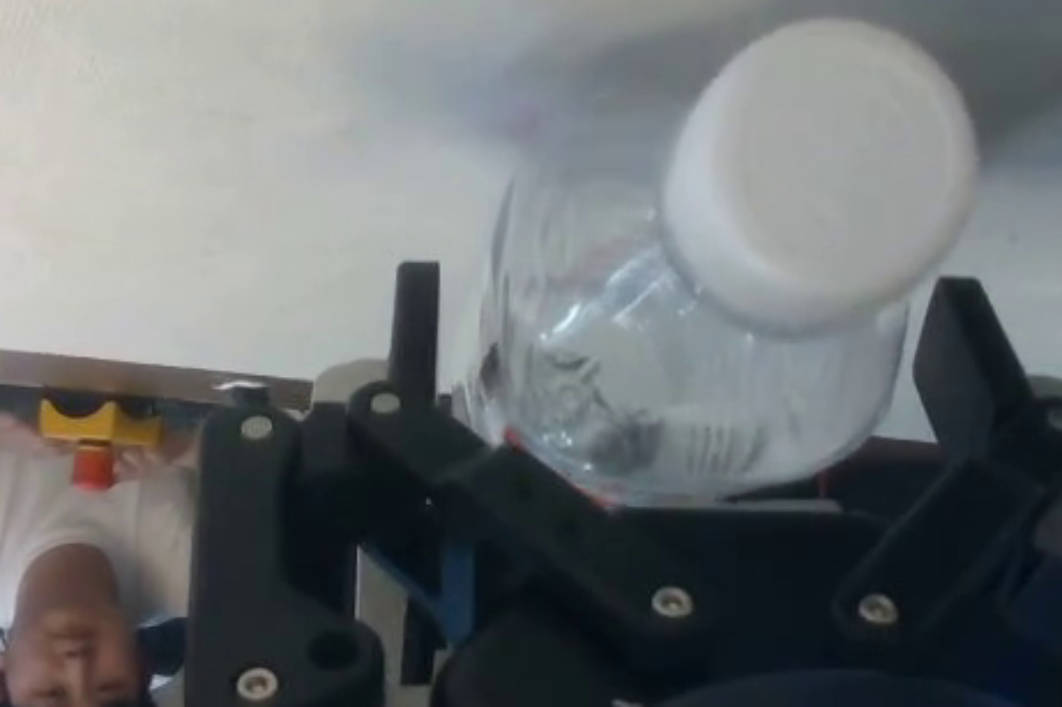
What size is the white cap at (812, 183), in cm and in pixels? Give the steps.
Actual size ~ 3.4 cm
Endpoints: (708, 289), (934, 62)
Size in the image = sqrt((934 - 708)**2 + (289 - 62)**2) = 320 px
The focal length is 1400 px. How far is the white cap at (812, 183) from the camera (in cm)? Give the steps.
Distance from the camera = focal length * actual size / size in the image = 1400 * 3.4 / 320 = 14.9 cm
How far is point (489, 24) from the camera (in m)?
0.201
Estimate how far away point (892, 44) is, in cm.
15.0
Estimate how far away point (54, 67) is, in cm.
23.5
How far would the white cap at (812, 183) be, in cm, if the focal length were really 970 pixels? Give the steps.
Distance from the camera = focal length * actual size / size in the image = 970 * 3.4 / 320 = 10.3 cm
